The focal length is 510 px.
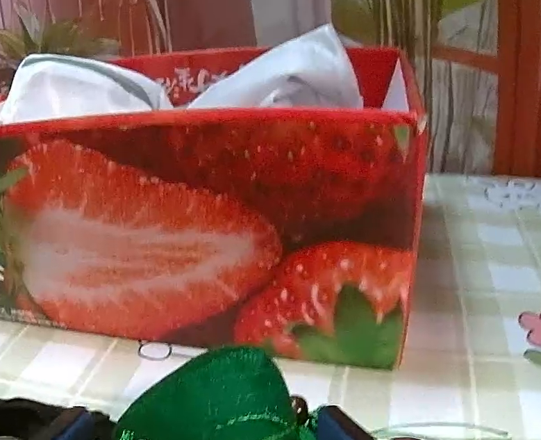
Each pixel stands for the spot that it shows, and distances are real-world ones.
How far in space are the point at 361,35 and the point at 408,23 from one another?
0.057 meters

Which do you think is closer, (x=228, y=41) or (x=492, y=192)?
(x=492, y=192)

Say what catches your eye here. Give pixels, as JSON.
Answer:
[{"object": "green fabric pouch", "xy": [222, 426]}]

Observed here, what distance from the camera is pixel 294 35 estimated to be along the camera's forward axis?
1.941 feet

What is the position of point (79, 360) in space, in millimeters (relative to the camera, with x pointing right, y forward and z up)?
(-108, 272, -78)

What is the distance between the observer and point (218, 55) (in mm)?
431

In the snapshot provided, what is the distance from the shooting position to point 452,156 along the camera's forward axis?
586 millimetres

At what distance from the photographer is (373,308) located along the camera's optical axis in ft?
0.789

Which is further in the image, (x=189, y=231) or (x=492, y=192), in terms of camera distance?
(x=492, y=192)

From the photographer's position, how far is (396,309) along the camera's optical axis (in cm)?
23.8

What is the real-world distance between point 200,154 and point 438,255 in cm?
20.7

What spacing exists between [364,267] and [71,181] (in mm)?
148

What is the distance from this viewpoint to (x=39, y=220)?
262 mm

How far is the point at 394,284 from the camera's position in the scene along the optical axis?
23.3 cm

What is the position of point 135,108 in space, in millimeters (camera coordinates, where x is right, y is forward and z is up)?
(-94, 356, 81)

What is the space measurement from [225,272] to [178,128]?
7.4 centimetres

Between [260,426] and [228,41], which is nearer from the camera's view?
[260,426]

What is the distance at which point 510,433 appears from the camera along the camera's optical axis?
0.688 feet
